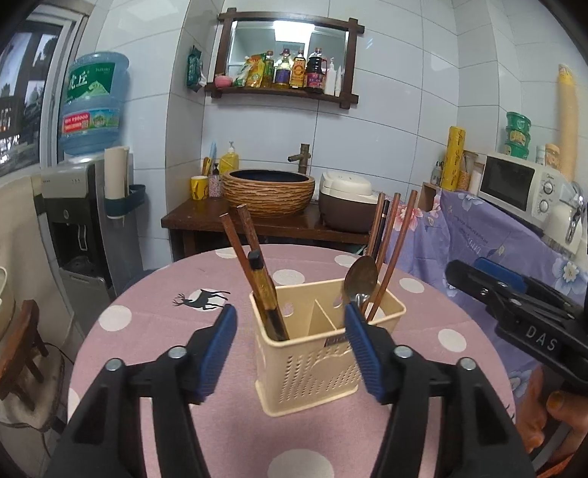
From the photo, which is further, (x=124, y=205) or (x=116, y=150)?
(x=124, y=205)

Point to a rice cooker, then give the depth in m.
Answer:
[347, 201], 0.761 m

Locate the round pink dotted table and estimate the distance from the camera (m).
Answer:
(158,319), 0.341 m

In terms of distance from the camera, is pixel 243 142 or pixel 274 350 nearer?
pixel 274 350

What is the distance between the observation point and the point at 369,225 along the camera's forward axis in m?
0.832

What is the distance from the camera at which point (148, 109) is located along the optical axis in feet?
2.180

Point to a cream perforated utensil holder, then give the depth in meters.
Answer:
[313,364], 0.188 meters

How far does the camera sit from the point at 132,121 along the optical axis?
0.672 meters

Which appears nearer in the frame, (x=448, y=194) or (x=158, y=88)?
(x=158, y=88)

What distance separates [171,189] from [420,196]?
1.349 meters

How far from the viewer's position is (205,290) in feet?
1.441

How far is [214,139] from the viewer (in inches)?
43.40

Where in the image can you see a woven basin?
[269, 190]

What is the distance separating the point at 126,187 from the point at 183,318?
1.765 feet

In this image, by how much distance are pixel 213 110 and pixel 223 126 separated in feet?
0.368

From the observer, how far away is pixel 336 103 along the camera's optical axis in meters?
1.059

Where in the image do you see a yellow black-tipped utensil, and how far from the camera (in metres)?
(262, 281), 0.131 metres

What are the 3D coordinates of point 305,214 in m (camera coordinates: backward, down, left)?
(-0.967, -0.103, -0.048)

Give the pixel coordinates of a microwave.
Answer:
[518, 186]

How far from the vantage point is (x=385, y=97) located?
1040mm

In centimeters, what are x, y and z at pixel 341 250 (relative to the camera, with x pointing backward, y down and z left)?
(-88.8, 4.3, -18.6)

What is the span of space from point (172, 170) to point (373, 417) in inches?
39.57

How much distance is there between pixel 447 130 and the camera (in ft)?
3.614
